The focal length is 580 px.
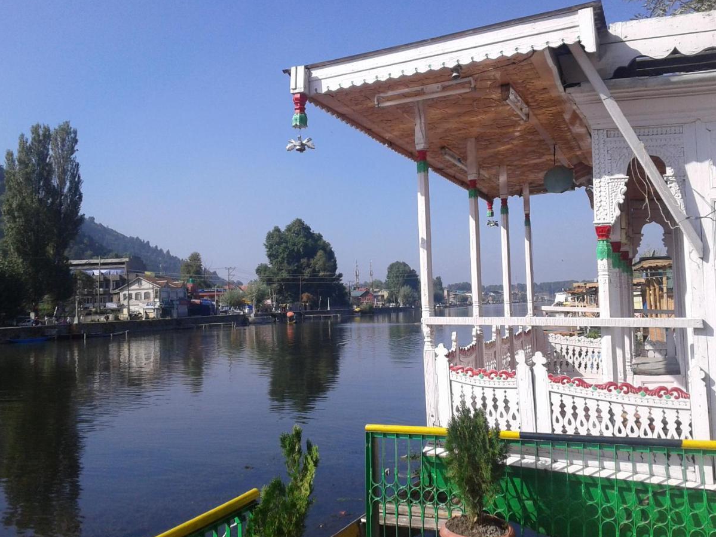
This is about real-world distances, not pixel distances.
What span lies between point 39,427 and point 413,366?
16.3 m

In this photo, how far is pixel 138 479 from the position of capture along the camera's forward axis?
37.5 feet

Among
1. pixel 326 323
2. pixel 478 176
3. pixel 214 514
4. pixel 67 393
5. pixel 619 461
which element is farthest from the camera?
pixel 326 323

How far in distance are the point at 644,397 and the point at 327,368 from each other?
23.8m

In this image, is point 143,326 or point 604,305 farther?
point 143,326

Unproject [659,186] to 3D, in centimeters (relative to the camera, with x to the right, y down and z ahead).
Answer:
(248, -68, 482)

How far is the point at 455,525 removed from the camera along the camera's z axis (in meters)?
3.76

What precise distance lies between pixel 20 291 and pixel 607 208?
4764 cm

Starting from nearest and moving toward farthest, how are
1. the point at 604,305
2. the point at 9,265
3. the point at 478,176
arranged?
the point at 604,305 → the point at 478,176 → the point at 9,265

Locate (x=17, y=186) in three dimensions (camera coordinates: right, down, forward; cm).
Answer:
(-2611, -630, 4455)

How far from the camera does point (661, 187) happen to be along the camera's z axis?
15.8 ft

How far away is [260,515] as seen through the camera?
11.7 feet

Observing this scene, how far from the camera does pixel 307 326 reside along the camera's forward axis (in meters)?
69.8

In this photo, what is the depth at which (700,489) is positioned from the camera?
413 cm

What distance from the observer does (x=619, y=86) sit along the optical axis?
17.0ft

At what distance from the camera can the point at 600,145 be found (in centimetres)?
540

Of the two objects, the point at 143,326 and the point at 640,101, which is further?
the point at 143,326

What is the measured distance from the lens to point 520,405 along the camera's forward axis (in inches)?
202

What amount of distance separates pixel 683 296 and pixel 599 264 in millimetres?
1753

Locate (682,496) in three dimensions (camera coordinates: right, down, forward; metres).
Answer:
(2.35, 1.65, 4.23)

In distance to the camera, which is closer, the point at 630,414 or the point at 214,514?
the point at 214,514

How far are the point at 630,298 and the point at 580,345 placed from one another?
49.2 inches

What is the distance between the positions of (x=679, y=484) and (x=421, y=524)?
1.93 meters
